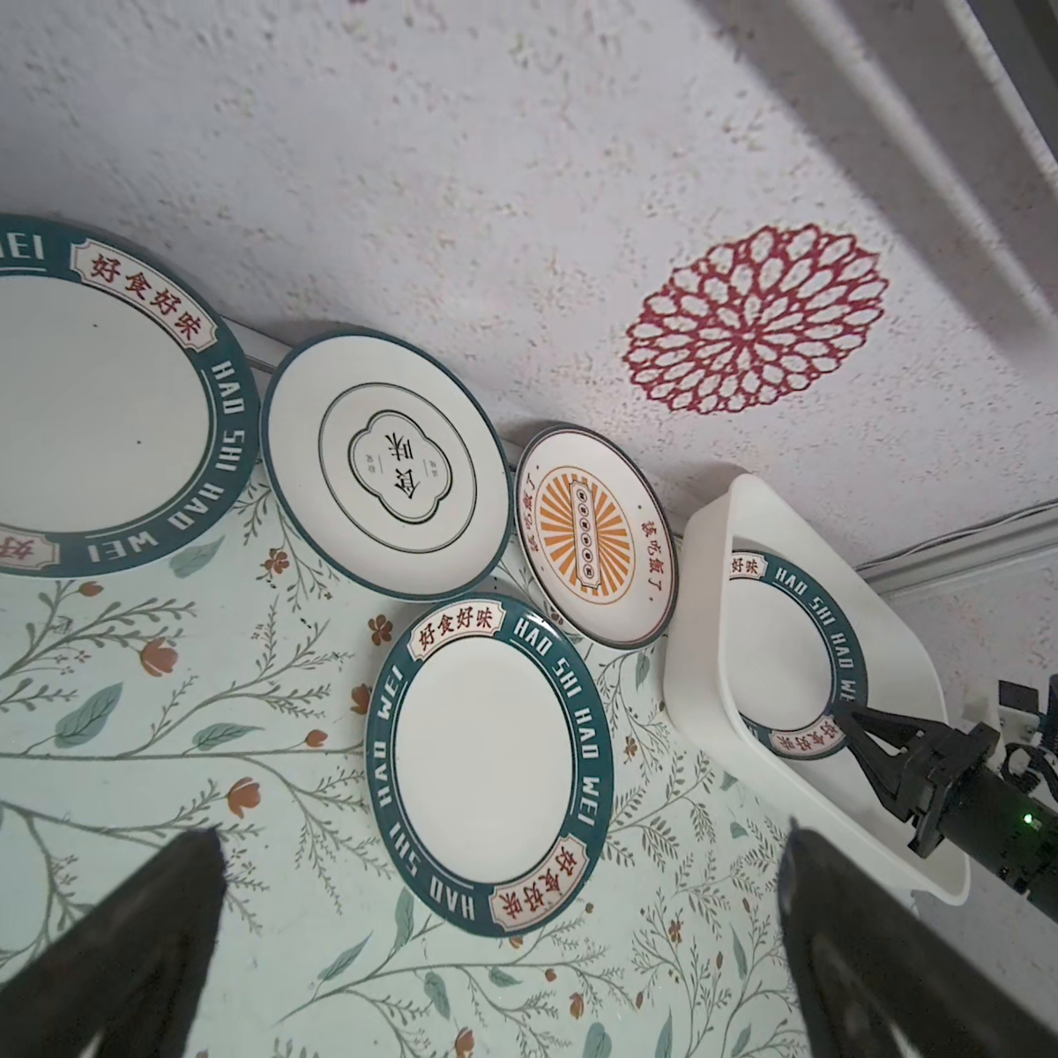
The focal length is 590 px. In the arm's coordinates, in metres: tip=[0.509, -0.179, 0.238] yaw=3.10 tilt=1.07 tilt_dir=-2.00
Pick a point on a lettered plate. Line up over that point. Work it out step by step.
Lettered plate: pixel (487, 721)
Spot straight below the gripper: (192, 860)
Gap right in the image ≈ 0.158 m
Gap up in the image ≈ 0.072 m
Image right, in the arm's axes = (cos(yaw), sin(yaw)) = (cos(3.10), sin(3.10)) = (-0.999, 0.042)
Image up, in the arm's axes = (-sin(yaw), cos(yaw)) = (-0.042, -0.999)
Move = gap right × image right + gap up × image up = 0.158 × (-0.999, 0.042) + 0.072 × (-0.042, -0.999) = (-0.161, -0.065) m
New position = tip + move = (0.509, -0.179) + (-0.161, -0.065) = (0.348, -0.244) m
Distance to move = √((-0.161)² + (-0.065)²) = 0.174 m
Lined up already (within 0.02 m)? 0.174 ≥ 0.02, so no
